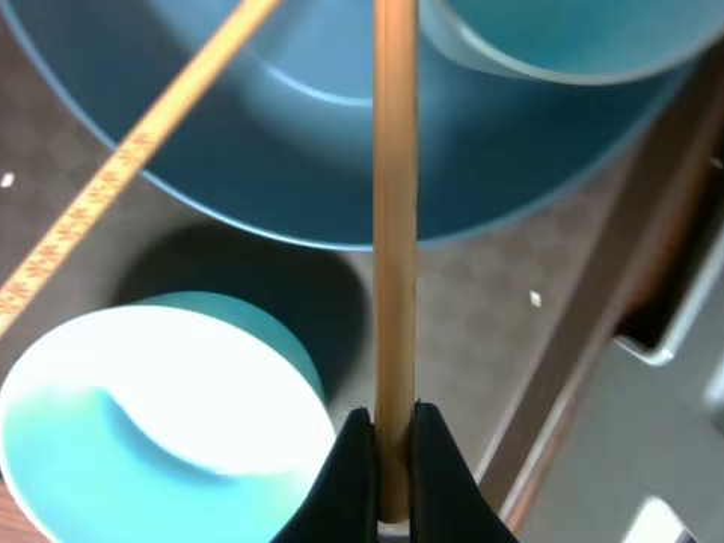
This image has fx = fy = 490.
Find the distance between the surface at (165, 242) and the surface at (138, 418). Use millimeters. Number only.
83
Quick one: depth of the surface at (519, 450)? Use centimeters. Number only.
21.9
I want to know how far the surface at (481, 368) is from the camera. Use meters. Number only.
0.210
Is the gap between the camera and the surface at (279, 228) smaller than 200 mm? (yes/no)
yes
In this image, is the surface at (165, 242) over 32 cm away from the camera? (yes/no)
no
